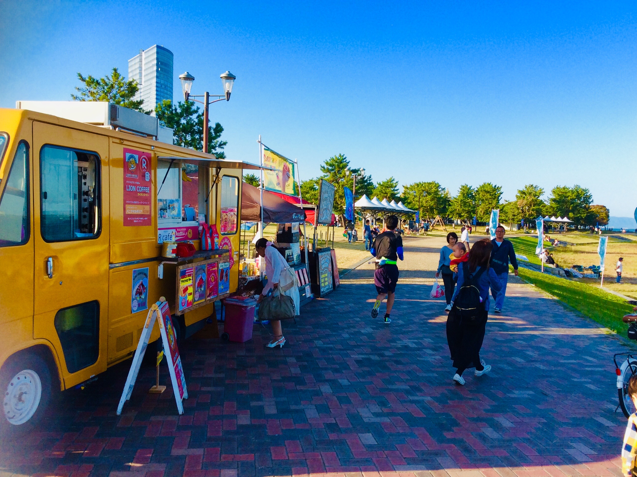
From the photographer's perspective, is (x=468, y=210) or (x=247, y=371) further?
(x=468, y=210)

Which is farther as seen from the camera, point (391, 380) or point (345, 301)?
point (345, 301)

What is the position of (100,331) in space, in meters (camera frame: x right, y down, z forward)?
(-2.08, 0.89, 4.08)

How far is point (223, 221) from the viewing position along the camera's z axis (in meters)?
6.72

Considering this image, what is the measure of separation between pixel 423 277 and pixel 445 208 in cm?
6123

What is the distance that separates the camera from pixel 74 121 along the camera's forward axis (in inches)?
151

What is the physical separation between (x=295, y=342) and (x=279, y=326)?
1.75 ft

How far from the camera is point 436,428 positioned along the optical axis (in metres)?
4.06

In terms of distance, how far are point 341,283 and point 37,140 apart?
32.5 feet

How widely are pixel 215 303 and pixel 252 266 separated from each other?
1142 millimetres

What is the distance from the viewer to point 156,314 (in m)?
4.07

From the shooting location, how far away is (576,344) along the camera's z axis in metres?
7.06

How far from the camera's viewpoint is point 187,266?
5.07 m

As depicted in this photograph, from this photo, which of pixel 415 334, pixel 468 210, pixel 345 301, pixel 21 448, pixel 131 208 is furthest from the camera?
pixel 468 210

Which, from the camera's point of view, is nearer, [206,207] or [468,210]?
[206,207]

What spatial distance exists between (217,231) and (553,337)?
5.97 meters

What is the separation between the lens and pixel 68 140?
3.72 meters

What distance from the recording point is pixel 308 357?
19.4 feet

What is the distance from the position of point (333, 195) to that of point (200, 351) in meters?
6.87

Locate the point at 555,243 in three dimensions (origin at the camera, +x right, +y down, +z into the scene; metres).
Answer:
(24.87, 0.48, 44.79)

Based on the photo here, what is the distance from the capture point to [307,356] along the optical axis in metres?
5.95

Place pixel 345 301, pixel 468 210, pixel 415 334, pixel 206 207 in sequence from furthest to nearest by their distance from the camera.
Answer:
pixel 468 210
pixel 345 301
pixel 415 334
pixel 206 207

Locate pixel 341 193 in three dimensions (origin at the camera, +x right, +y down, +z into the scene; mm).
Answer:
(2465, -4787, 44935)
